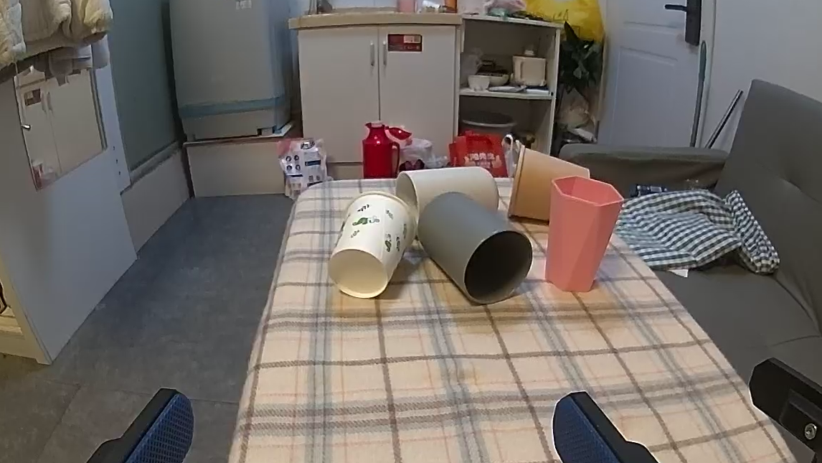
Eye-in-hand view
If the tan cup at (537, 171) were turned to face the white cup at (378, 229), would it be facing to the right or left in the photo?
left
If I pad the canvas so the tan cup at (537, 171) ends up centred, which side needs no padding, right or left?
left
In a frame centered on the pink cup at (585, 207) with image x pointing right, is the x coordinate of the white cup at (378, 229) negative or positive?
negative
